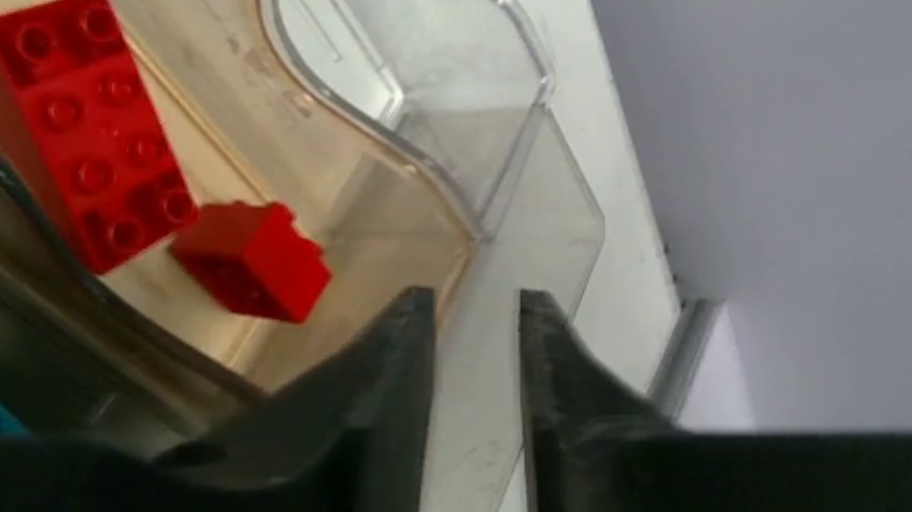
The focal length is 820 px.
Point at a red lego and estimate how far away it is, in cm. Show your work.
Location: (57, 88)
Edges: (24, 10), (129, 256)
Span in the image = sqrt((129 - 24)**2 + (256 - 10)**2) = 267 px
True span ~ 6.1 cm
Distance = focal length * true span / span in the image = 820 * 6.1 / 267 = 18.7 cm
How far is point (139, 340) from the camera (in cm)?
22.4
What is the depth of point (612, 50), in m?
0.541
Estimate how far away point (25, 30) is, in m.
0.178
